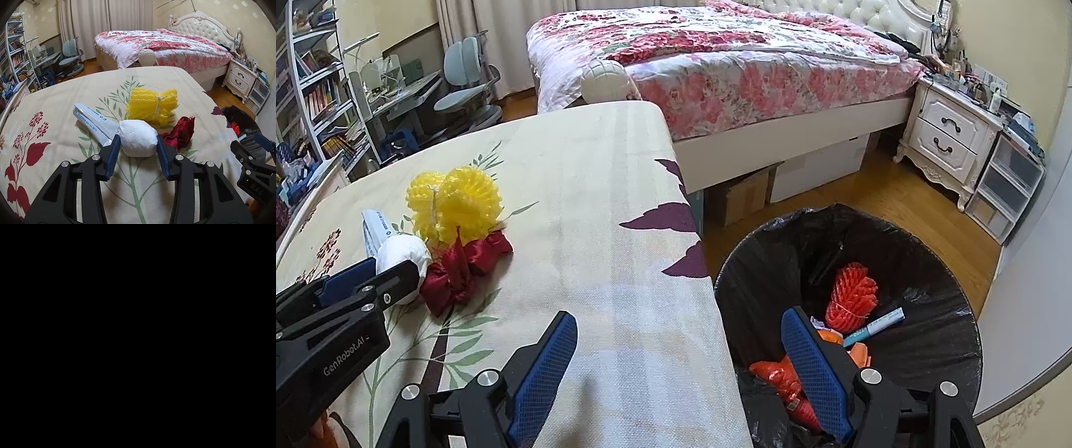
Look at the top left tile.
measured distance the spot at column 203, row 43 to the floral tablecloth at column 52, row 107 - 1632 millimeters
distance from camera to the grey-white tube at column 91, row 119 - 146 millimeters
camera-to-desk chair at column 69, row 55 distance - 1732 millimeters
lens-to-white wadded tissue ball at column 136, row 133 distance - 113 millimeters
